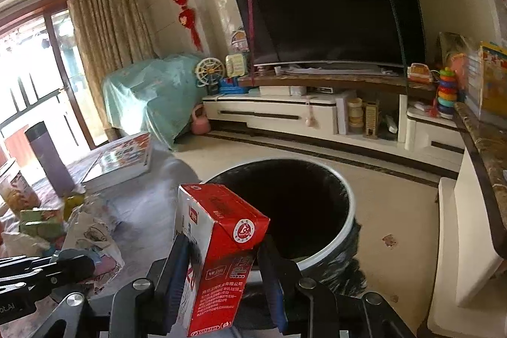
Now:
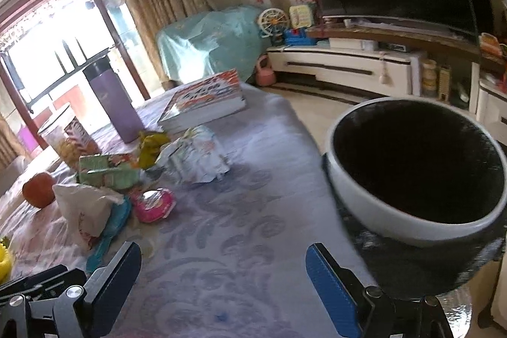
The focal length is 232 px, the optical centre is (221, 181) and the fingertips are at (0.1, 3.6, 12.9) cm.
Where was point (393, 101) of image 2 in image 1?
[261, 162]
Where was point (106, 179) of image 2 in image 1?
[39, 230]
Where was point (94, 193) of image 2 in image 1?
[30, 241]
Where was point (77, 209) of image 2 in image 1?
[18, 252]
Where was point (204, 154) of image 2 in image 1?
[97, 217]
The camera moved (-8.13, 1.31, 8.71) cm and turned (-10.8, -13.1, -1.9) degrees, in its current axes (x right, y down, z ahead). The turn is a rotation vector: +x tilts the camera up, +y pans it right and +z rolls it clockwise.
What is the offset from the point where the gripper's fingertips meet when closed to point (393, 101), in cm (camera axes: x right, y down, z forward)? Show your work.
In image 1: (261, 162)
Lens distortion: too large to triangulate
Estimated depth ≈ 20.5 cm
Right of the camera ≈ 20.3 cm
Down from the camera ≈ -9.4 cm
From the fingertips = (right, down, depth) − fingertips = (20.3, -9.4, 20.5) − (0.1, 3.6, 12.9) = (20.2, -13.0, 7.6) cm
If I closed now, would that point be between the fingertips? no
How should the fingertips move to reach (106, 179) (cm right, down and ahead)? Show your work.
In image 1: (39, 230)
Lens distortion: too large to triangulate
Estimated depth ≈ 27.7 cm
Right of the camera ≈ -15.1 cm
Down from the camera ≈ -0.3 cm
From the fingertips = (right, down, depth) − fingertips = (-15.1, -0.3, 27.7) − (0.1, 3.6, 12.9) = (-15.2, -3.9, 14.8) cm
If I closed now, would that point be between the fingertips? no
